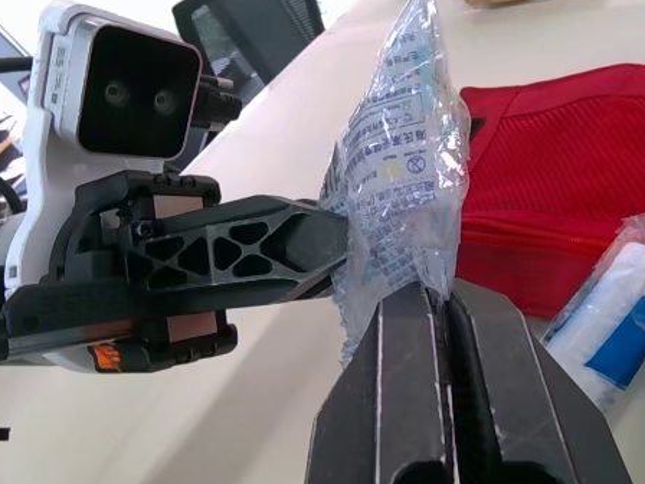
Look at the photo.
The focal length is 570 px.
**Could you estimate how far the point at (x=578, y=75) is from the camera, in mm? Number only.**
328

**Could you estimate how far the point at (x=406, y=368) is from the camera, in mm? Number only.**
66

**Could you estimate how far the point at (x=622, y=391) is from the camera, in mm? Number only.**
202

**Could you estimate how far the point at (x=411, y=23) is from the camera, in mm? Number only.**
114

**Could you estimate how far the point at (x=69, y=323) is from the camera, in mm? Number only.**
161

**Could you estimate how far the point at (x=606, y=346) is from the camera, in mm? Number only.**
201

